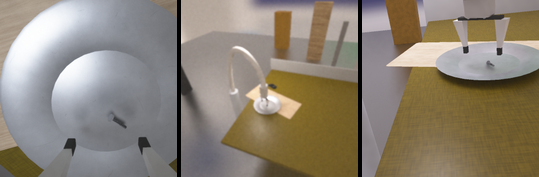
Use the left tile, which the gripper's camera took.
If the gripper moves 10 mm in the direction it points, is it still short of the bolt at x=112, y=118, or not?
yep
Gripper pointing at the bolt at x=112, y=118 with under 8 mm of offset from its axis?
nope
